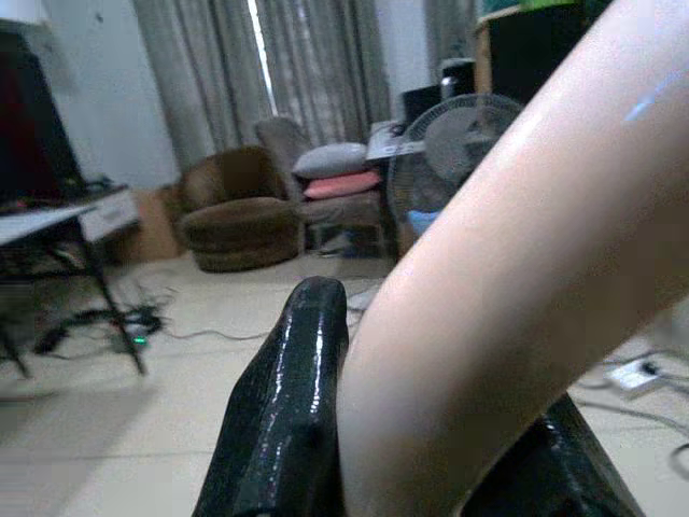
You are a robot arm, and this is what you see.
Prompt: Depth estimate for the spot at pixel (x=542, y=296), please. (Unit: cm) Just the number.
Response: 7.2

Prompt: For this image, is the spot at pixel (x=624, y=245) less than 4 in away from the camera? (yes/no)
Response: Yes

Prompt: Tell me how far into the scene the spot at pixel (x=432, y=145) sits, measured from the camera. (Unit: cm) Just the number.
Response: 103.5

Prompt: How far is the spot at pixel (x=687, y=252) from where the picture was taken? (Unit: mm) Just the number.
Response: 64

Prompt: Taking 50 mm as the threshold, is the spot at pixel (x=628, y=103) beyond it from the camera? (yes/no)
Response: Yes

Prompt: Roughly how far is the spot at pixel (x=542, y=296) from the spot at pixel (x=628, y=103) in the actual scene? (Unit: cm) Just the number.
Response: 3.2

